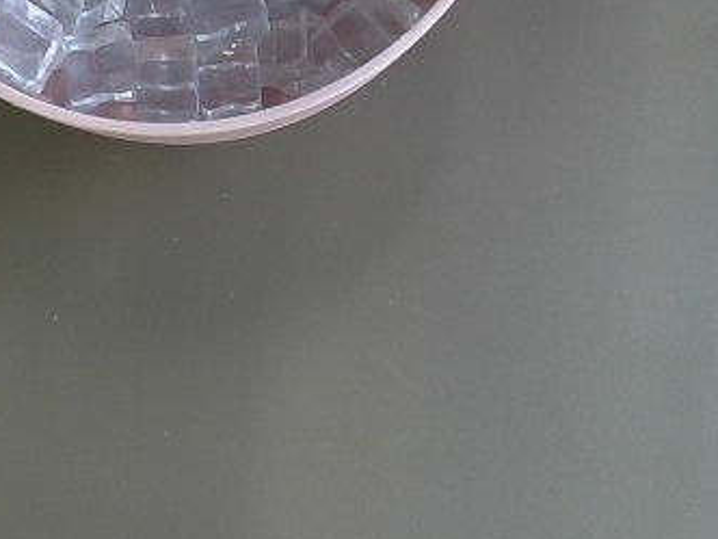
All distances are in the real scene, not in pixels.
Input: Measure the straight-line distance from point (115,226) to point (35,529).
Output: 4.4 inches
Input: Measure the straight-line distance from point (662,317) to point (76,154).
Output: 8.5 inches
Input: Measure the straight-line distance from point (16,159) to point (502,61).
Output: 7.1 inches
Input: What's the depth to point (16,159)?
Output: 14.0 inches
